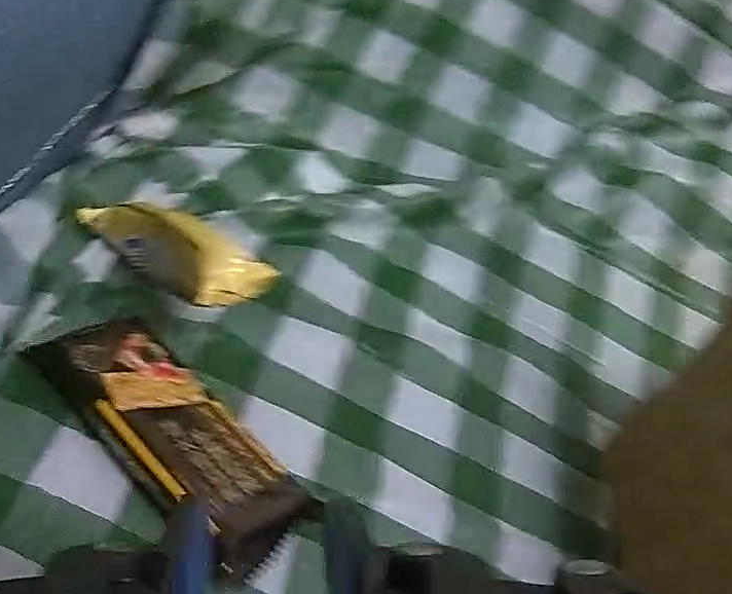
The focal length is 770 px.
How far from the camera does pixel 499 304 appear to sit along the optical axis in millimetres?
443

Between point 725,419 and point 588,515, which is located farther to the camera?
point 588,515

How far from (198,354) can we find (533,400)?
18.8 centimetres

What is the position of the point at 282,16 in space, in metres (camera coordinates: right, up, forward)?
(-0.049, 0.175, 0.453)

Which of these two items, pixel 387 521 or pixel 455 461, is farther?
pixel 455 461

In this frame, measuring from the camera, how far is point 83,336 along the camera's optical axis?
263 millimetres

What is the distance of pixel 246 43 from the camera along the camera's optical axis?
0.446 meters

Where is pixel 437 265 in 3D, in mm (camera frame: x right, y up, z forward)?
(41, 18, 440)

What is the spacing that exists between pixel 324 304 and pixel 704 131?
1.132 ft

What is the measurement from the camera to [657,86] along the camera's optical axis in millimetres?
529

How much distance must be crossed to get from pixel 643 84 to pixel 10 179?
44.0 cm

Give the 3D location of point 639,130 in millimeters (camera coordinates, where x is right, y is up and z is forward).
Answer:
(201, 121, 525)

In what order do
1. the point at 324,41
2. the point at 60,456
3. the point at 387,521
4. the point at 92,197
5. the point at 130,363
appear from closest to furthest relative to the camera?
the point at 60,456 → the point at 130,363 → the point at 387,521 → the point at 92,197 → the point at 324,41

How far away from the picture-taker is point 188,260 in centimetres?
29.1

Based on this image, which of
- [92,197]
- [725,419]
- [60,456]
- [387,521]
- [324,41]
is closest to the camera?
[60,456]

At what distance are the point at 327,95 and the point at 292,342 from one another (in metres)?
0.220

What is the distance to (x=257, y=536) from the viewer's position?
236 millimetres

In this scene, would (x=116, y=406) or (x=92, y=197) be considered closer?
(x=116, y=406)

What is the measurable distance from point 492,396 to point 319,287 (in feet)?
0.343

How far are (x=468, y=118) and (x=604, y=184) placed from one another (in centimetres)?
10.4

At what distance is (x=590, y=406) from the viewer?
16.82 inches

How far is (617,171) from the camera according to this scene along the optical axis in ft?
1.689

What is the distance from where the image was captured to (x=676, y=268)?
515 millimetres
